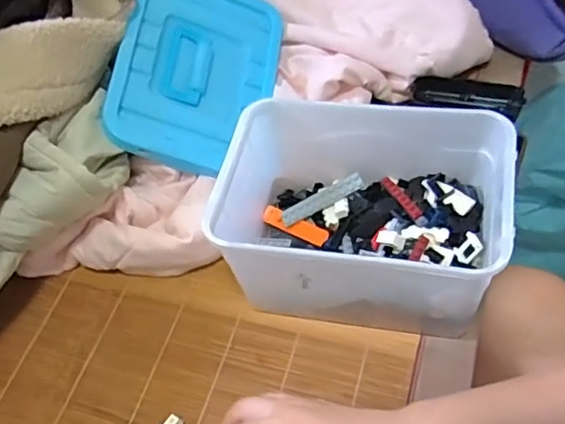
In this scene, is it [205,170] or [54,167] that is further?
[205,170]

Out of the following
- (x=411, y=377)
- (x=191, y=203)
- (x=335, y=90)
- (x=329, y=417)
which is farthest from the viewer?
(x=335, y=90)

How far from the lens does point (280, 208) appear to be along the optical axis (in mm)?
530

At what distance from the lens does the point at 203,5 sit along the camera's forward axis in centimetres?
59.8

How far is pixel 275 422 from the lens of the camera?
34.9 cm

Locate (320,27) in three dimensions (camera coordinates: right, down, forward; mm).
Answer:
(41, -190, 611)

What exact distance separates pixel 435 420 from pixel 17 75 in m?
0.402

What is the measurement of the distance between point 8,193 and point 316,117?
253 millimetres

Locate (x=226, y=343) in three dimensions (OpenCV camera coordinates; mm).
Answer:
(-47, 113, 469)

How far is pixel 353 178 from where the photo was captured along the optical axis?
495mm

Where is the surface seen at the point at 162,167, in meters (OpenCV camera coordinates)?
(-0.110, -0.039, 0.530)

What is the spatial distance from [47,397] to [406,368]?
300mm

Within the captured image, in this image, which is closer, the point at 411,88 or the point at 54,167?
the point at 54,167

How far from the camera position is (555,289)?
46.9cm

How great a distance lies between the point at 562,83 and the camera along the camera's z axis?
67.7 centimetres

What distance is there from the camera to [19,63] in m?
0.466

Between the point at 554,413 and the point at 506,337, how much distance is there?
0.119 m

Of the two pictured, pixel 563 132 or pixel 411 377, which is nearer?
pixel 411 377

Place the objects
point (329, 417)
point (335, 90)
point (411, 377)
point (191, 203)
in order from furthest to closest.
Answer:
point (335, 90) > point (191, 203) > point (411, 377) > point (329, 417)

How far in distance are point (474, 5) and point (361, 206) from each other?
0.906 ft

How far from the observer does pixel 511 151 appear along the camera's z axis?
0.406 metres

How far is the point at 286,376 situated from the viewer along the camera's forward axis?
443mm

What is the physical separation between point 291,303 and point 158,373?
0.126 meters
